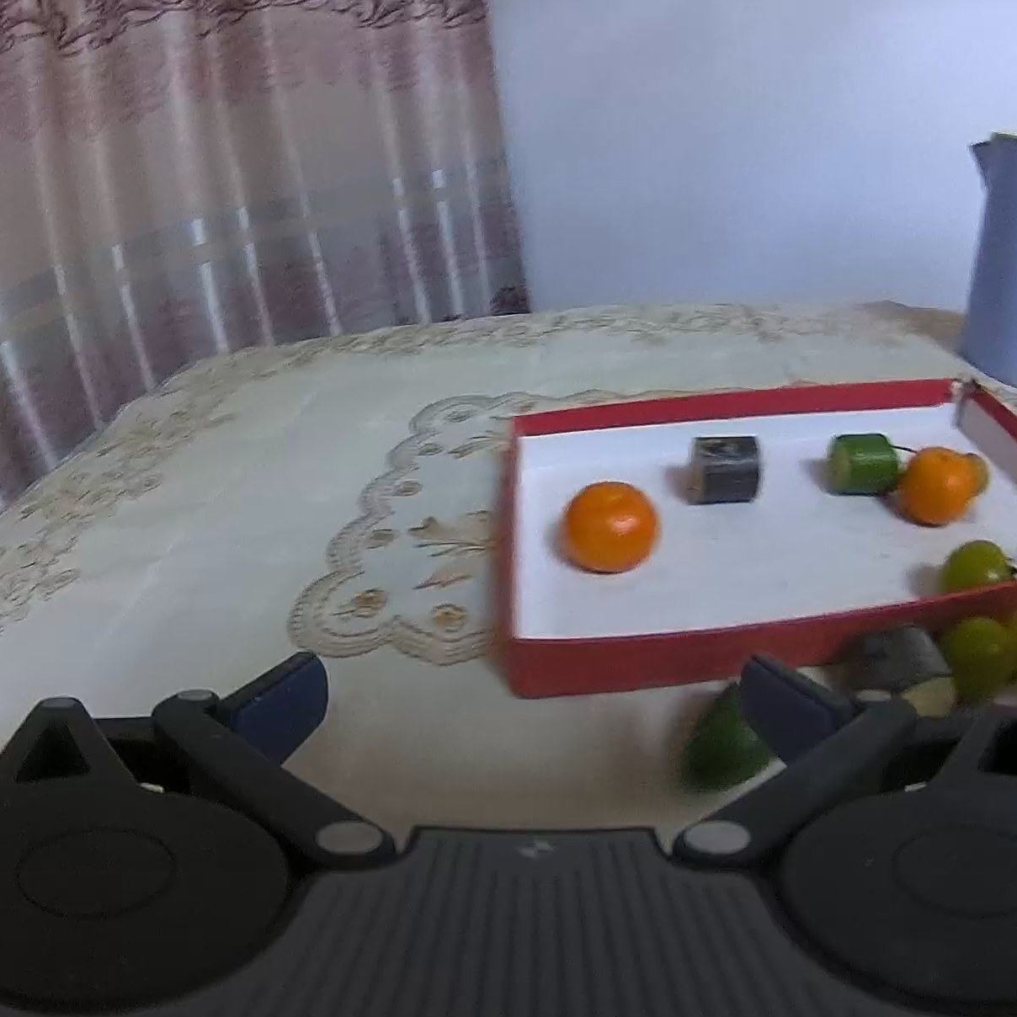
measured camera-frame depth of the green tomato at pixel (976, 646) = 186 millimetres.
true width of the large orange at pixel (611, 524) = 42 millimetres.
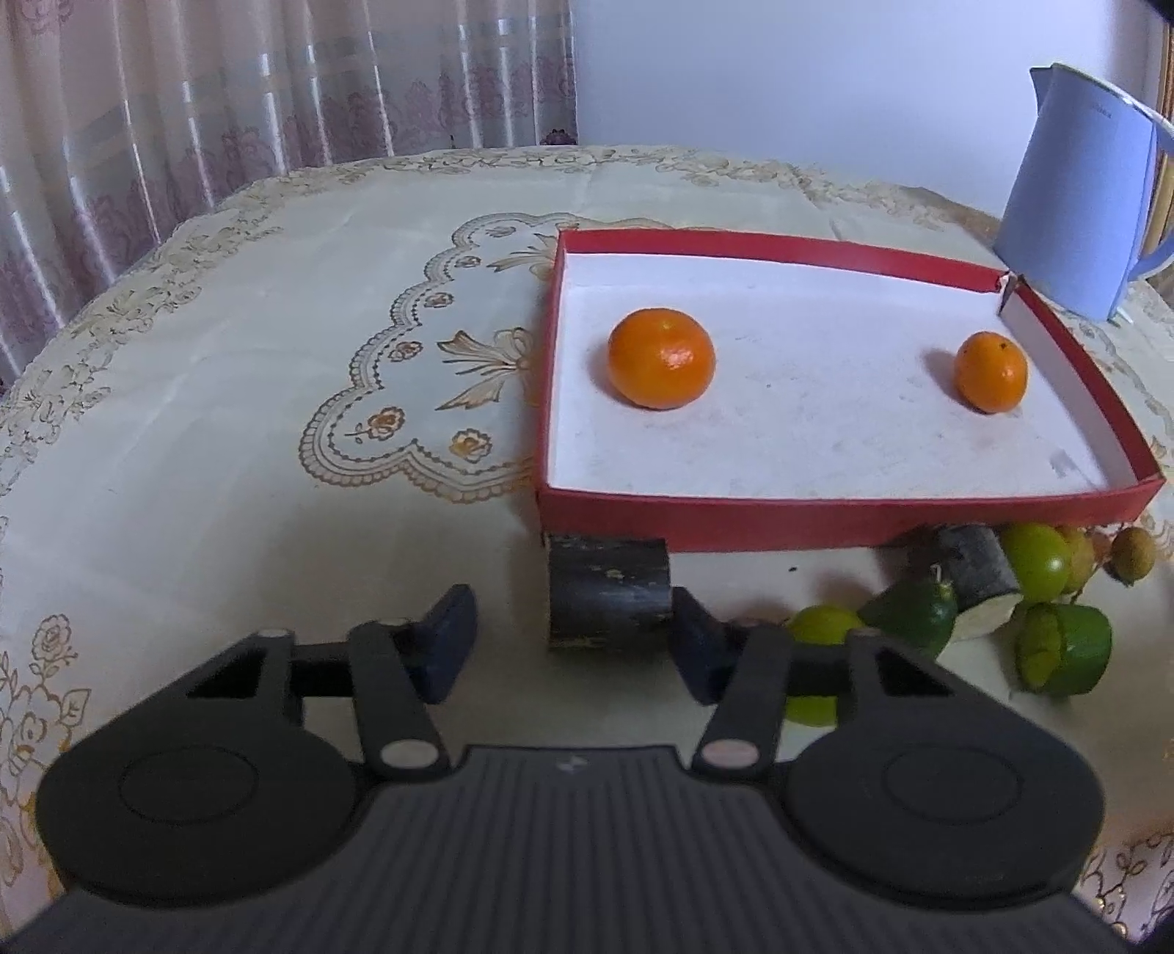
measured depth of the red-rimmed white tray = 216 millimetres.
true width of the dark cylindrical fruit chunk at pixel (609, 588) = 31 millimetres.
